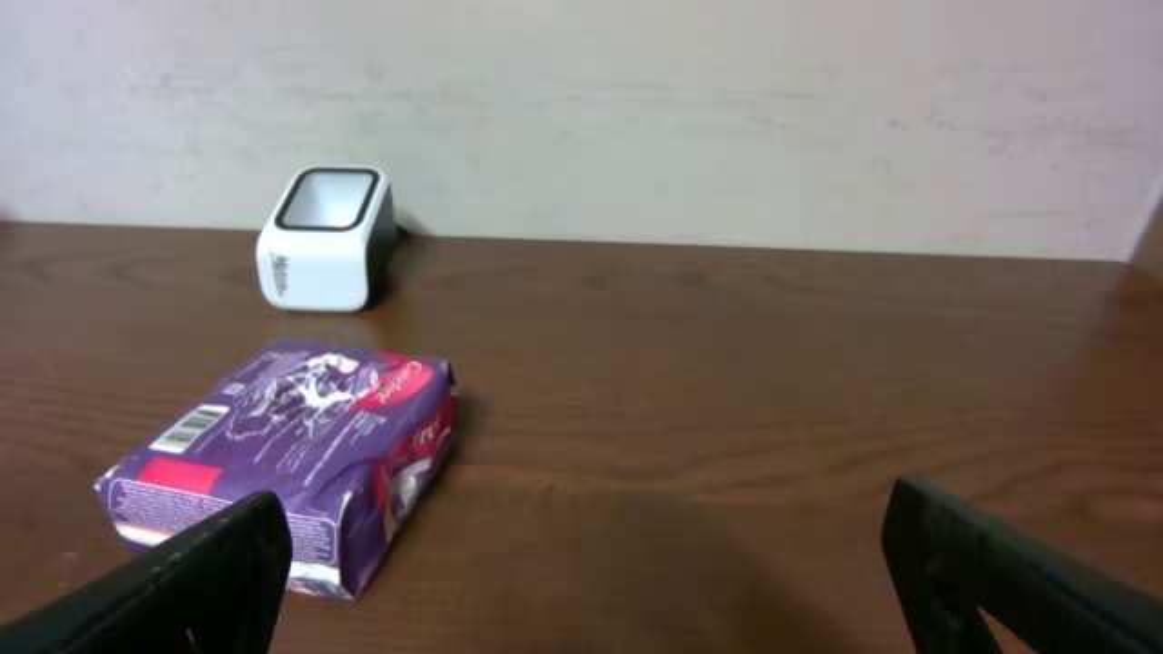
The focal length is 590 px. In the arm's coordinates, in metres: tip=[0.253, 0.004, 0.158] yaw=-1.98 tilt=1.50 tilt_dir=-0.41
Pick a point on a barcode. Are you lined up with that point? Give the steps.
Barcode: at (178, 436)
Going straight down, the gripper lands: below the picture
Error right in the picture ≈ -0.182 m
Error up in the picture ≈ 0.142 m
Picture right, in the arm's axes = (cos(yaw), sin(yaw)) = (cos(-1.98), sin(-1.98)) = (-0.398, -0.917)
Picture up, in the arm's axes = (-sin(yaw), cos(yaw)) = (0.917, -0.398)
Move = error right · picture right + error up · picture up = -0.182 · (-0.398, -0.917) + 0.142 · (0.917, -0.398) = (0.203, 0.110) m
New position = tip + move = (0.253, 0.004) + (0.203, 0.110) = (0.456, 0.114) m
Distance to move = √(0.203² + 0.110²) = 0.231 m
Lined up (within 0.02 m)? 0.231 ≥ 0.02, so no
